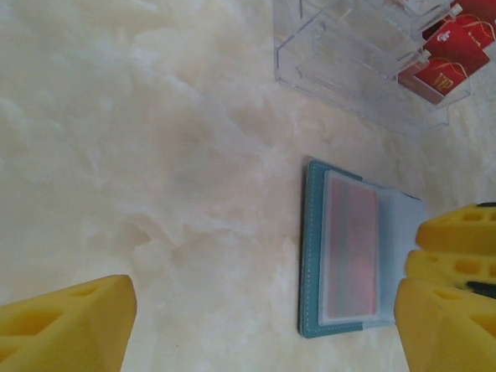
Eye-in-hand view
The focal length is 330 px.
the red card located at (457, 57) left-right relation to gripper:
Right
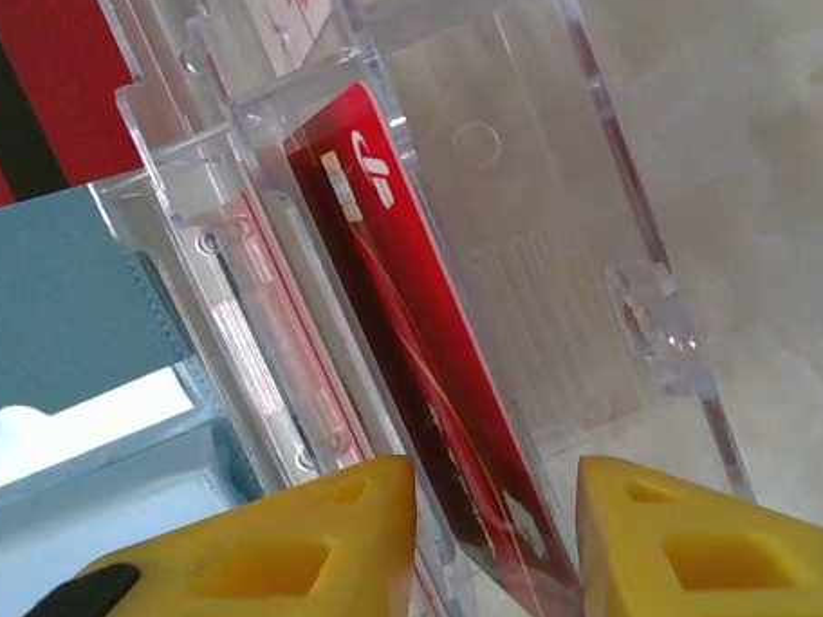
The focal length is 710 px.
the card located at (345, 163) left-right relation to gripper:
Left
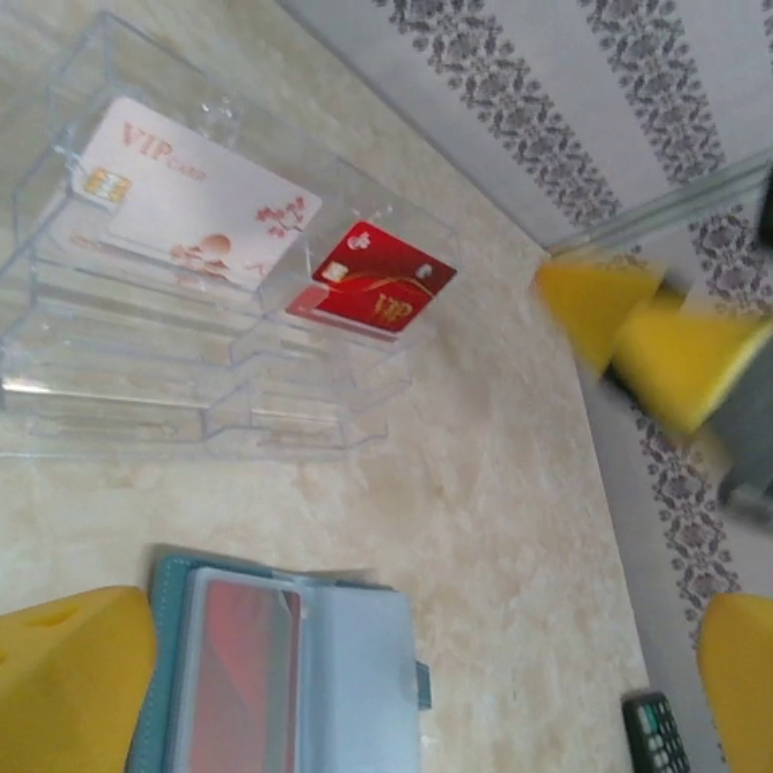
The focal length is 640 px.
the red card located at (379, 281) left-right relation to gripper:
Left
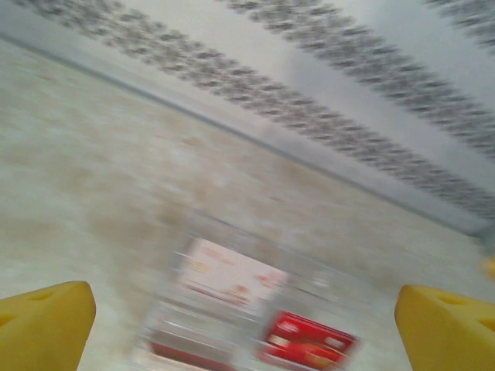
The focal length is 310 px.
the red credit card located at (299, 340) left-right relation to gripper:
Right
